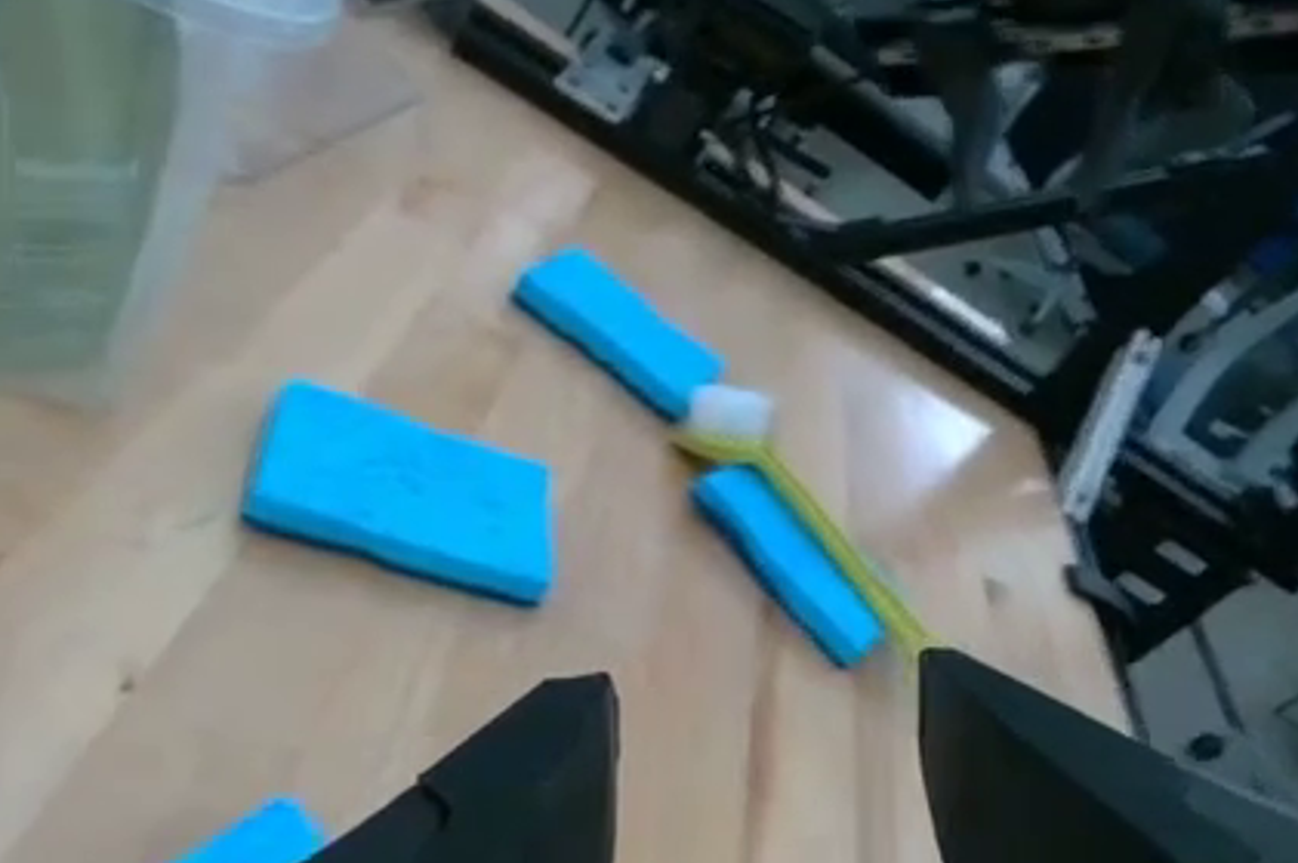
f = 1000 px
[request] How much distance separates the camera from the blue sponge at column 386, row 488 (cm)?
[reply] Depth: 34.0 cm.
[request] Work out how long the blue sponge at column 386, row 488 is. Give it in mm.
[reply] close to 102 mm
